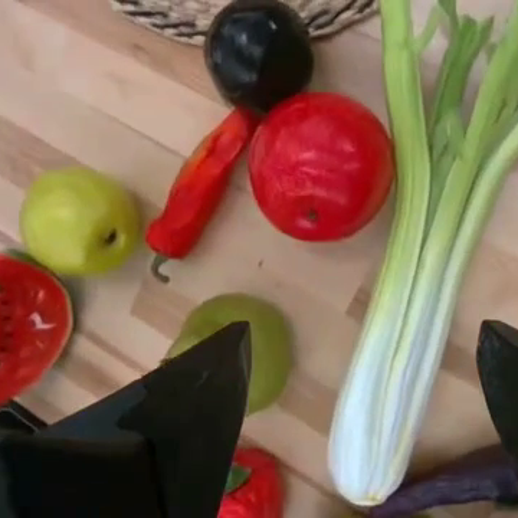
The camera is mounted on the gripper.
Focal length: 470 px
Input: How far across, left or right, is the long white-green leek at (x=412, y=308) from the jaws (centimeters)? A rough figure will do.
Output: 4 cm right
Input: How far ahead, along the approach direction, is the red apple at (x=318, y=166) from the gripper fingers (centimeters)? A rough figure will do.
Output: Around 14 cm
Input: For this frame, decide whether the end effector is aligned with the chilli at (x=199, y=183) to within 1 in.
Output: No
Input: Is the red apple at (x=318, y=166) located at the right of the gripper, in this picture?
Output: No
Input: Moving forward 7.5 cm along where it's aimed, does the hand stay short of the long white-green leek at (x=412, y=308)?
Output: Yes
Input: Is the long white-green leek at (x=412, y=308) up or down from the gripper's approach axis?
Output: Down
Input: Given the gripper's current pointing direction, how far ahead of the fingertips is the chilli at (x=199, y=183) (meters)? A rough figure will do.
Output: Around 0.21 m
